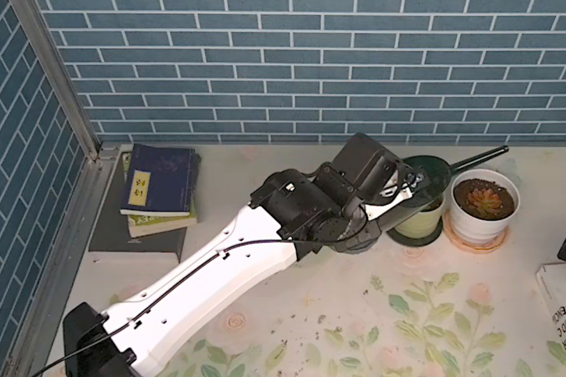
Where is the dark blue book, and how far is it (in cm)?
(150, 164), 108.7 cm
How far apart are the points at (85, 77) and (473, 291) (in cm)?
92.9
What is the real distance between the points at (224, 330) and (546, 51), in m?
0.858
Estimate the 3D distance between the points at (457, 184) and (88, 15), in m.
0.801
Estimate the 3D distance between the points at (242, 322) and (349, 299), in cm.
20.4
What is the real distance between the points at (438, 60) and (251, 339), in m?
0.681
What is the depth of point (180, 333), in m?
0.462
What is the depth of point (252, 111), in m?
1.192
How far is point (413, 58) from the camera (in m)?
1.082
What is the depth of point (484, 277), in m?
1.018
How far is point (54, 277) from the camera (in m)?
1.042
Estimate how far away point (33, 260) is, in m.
1.028
